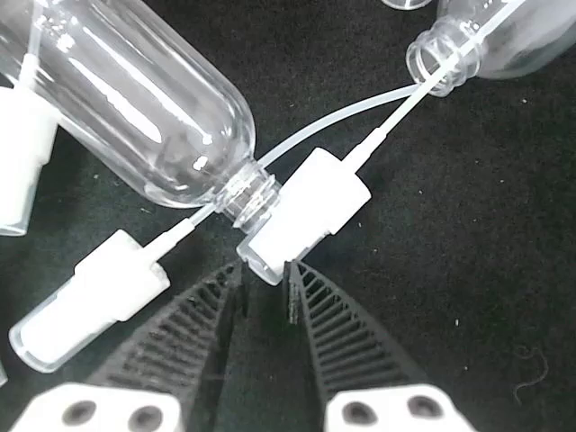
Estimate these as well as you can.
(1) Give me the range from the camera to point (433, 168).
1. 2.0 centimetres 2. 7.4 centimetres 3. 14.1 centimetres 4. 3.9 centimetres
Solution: 3
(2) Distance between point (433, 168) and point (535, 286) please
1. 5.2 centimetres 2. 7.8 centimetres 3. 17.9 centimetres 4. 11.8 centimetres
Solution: 1
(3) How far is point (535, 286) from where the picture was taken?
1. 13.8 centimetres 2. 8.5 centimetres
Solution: 1
